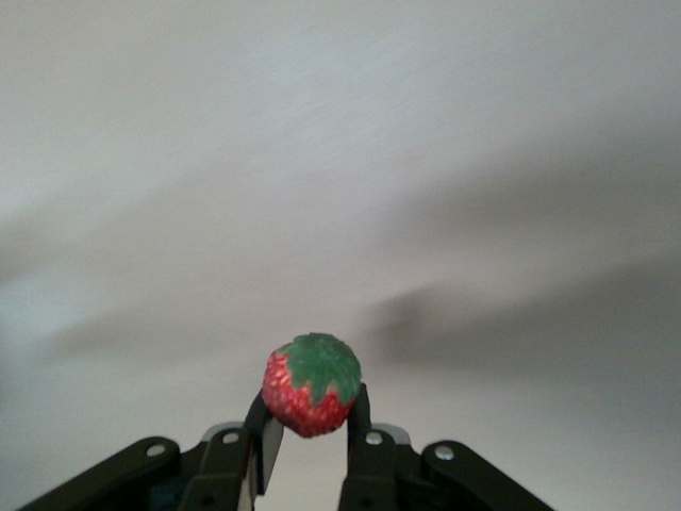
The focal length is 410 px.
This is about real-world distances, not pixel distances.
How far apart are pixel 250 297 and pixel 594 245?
0.169 metres

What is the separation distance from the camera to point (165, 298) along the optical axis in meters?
0.243

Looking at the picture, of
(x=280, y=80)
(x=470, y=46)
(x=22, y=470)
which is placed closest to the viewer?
(x=470, y=46)

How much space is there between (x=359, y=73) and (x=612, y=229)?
0.128 metres

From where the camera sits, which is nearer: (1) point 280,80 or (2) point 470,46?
(2) point 470,46

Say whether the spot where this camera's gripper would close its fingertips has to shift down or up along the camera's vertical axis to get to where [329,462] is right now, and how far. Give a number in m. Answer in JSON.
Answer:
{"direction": "down", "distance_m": 0.061}

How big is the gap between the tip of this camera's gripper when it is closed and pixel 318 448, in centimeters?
9.2

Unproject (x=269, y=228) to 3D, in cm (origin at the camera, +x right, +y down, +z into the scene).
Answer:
(-3.8, -1.5, 21.4)

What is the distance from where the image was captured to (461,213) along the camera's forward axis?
7.34 inches

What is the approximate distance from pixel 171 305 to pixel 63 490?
0.500ft

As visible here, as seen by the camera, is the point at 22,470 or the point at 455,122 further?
the point at 22,470

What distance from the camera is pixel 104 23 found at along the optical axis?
21.0cm

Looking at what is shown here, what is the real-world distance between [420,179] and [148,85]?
0.149m

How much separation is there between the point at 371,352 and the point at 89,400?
0.680 feet

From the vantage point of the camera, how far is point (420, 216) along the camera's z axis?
192 millimetres

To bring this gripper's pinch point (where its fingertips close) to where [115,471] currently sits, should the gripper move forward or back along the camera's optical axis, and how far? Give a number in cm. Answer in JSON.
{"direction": "back", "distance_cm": 6.2}

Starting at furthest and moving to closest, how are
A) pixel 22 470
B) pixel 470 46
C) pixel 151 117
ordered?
pixel 22 470
pixel 151 117
pixel 470 46

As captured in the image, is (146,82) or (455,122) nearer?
(455,122)

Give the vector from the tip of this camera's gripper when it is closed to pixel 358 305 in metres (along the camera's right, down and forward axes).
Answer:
(0.018, -0.035, 0.047)

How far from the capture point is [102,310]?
10.18 inches

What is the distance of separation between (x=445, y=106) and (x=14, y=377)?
344 millimetres

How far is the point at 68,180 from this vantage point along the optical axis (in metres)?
0.241

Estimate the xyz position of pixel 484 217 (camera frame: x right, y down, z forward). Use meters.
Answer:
(0.063, -0.018, 0.184)

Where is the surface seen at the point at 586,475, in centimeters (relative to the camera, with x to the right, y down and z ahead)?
(11.9, 10.6, 19.9)

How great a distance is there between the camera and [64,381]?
0.931ft

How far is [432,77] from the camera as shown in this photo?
0.577 feet

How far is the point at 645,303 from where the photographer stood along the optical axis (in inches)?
6.89
